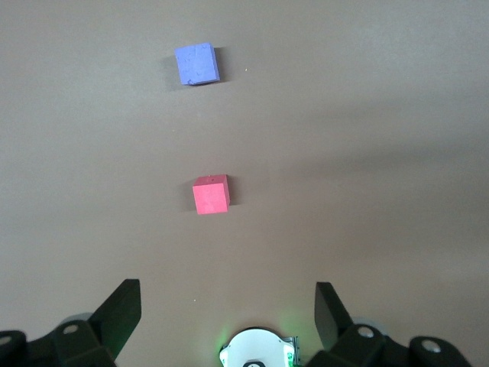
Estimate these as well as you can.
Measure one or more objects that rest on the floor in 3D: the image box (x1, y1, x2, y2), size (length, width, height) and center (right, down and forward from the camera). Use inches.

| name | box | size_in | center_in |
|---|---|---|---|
| pink cube | [193, 174, 230, 215] | [2.7, 2.6, 2.3] | [-2.4, 0.6, 23.4] |

